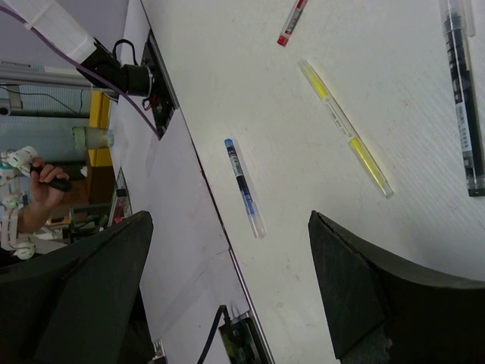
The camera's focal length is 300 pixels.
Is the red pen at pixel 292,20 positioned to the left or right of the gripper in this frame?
right

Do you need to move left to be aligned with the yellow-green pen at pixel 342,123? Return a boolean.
false

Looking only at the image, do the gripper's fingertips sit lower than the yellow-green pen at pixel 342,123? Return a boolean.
true

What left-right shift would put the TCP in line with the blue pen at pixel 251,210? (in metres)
0.017 to the right

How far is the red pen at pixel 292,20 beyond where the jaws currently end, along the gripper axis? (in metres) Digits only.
0.233

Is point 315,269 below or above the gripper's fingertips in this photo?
below

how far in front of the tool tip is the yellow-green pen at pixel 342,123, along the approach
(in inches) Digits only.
4.9

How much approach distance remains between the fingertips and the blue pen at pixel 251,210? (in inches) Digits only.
5.3

